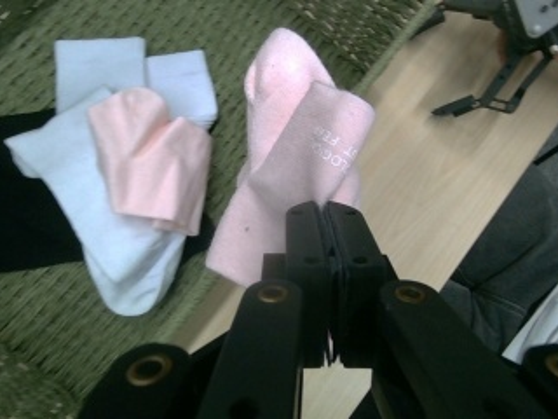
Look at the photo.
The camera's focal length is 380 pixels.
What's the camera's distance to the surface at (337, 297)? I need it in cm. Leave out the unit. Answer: 8
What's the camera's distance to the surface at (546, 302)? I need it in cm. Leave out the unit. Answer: 44
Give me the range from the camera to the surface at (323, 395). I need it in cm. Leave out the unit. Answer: 33
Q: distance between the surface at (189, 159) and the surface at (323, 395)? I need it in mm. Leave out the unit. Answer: 234
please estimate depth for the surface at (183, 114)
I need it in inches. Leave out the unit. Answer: 12
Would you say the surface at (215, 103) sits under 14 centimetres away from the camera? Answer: Nope
